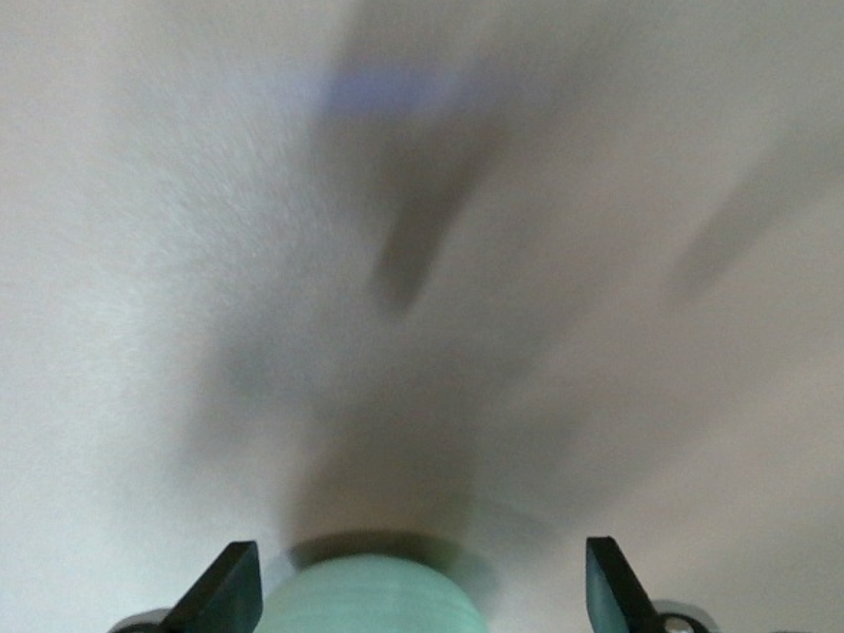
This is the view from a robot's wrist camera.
Prompt: Need the left-right offset of the paler mint-green bowl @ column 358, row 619 wrt the fingertips. Answer in centimeters.
Response: 3.2 left

Prompt: Along the direction of approach, how far does the paler mint-green bowl lie ahead of the tips? Answer in centimeters. Digits only.
Response: 6.4

